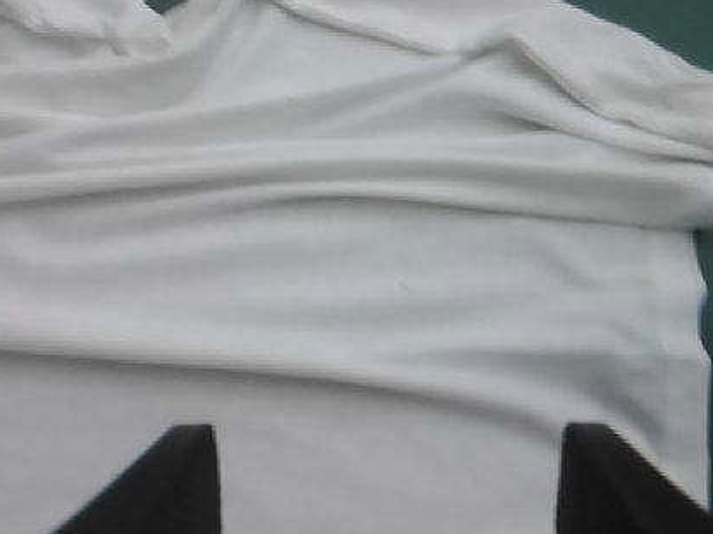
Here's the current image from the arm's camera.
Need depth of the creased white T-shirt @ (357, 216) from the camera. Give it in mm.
approximately 398mm

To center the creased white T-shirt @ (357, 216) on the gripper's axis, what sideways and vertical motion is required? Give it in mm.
left 13mm, down 50mm

